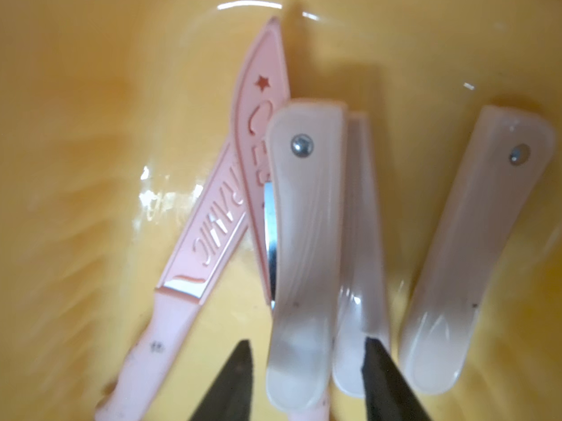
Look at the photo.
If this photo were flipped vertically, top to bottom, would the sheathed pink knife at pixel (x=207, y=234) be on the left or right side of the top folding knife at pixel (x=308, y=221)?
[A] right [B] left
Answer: [B]
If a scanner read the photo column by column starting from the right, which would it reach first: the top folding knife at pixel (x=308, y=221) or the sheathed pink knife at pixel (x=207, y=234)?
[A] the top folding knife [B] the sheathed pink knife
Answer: [A]
